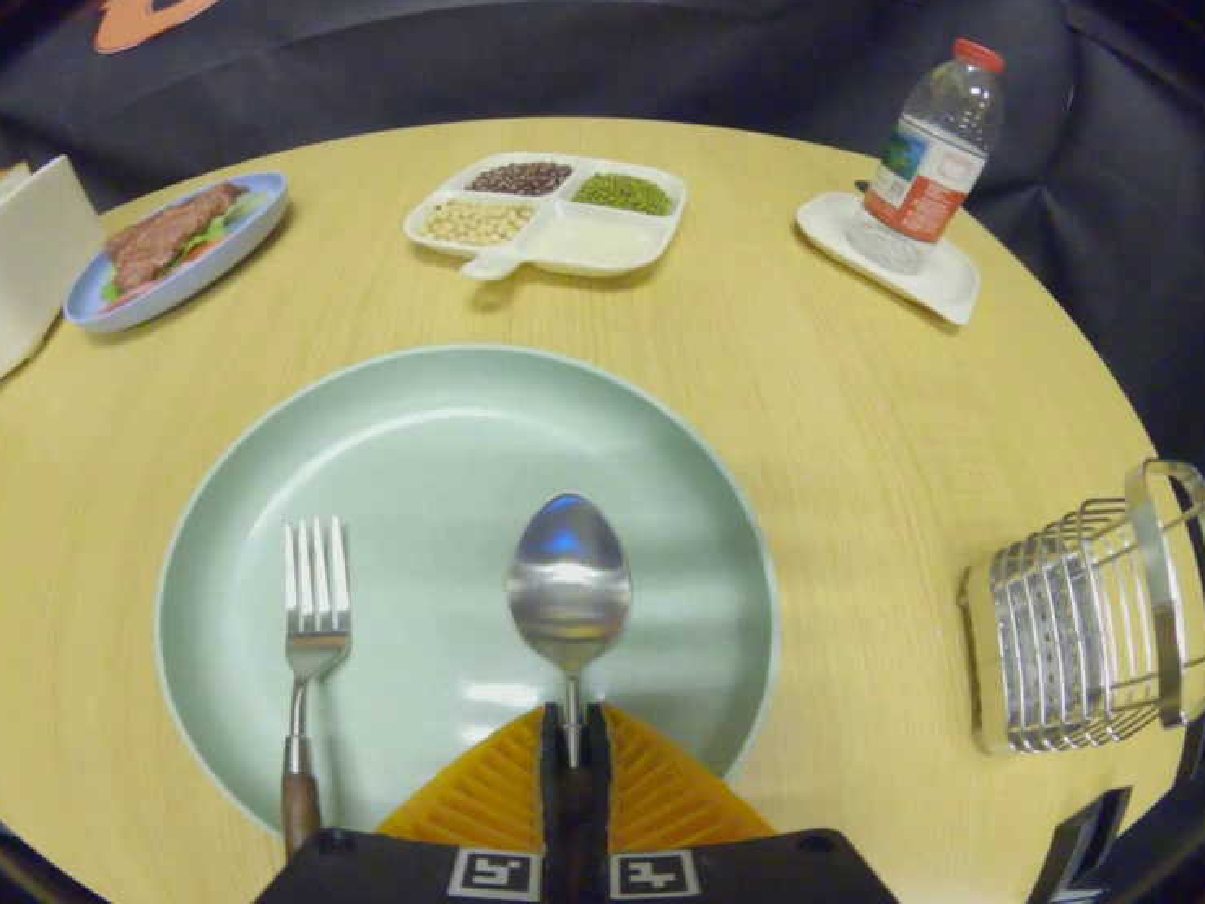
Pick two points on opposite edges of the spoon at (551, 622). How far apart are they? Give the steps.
Actual size ≈ 3.2 cm
Edge pixels: (511, 609), (612, 642)
Size in pixels = √((612 - 511)² + (642 - 609)²) = 106 px
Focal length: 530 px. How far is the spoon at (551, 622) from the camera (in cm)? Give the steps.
Depth = focal length × actual size / size in pixels = 530 × 3.2 / 106 = 16.0 cm
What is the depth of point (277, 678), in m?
0.135
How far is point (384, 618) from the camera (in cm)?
15.2
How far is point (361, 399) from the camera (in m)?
0.181
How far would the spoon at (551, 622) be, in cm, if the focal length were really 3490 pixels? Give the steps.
Depth = focal length × actual size / size in pixels = 3490 × 3.2 / 106 = 105.4 cm
